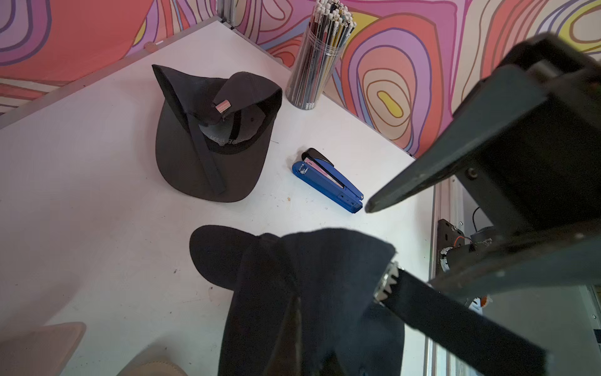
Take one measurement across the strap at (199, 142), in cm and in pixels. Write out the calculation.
Actual size ≈ 13.2 cm
Edges: (187, 113), (220, 193)
Size in pixels = √((220 - 187)² + (193 - 113)²) = 87 px
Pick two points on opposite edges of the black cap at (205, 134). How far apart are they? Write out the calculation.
Actual size ≈ 17.3 cm
Edges: (157, 130), (270, 140)
Size in pixels = √((270 - 157)² + (140 - 130)²) = 113 px
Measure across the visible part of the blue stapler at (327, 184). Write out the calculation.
Actual size ≈ 5.1 cm
Edges: (322, 192), (338, 172)
Size in pixels = √((338 - 322)² + (192 - 172)²) = 26 px
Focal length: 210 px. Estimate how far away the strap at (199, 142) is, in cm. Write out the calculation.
Distance = focal length · actual size / size in pixels = 210 · 13.2 / 87 = 31.9 cm
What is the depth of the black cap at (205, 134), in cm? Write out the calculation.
Distance = focal length · actual size / size in pixels = 210 · 17.3 / 113 = 32.2 cm
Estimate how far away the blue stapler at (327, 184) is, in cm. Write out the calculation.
Distance = focal length · actual size / size in pixels = 210 · 5.1 / 26 = 41.2 cm
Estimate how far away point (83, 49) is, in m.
0.355
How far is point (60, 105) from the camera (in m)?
0.324
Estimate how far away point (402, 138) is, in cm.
64.2
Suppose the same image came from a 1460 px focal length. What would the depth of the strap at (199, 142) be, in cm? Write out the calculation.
Distance = focal length · actual size / size in pixels = 1460 · 13.2 / 87 = 221.5 cm
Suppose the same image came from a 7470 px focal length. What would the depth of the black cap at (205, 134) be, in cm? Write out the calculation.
Distance = focal length · actual size / size in pixels = 7470 · 17.3 / 113 = 1143.6 cm
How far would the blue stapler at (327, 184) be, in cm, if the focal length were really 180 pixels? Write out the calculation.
Distance = focal length · actual size / size in pixels = 180 · 5.1 / 26 = 35.3 cm
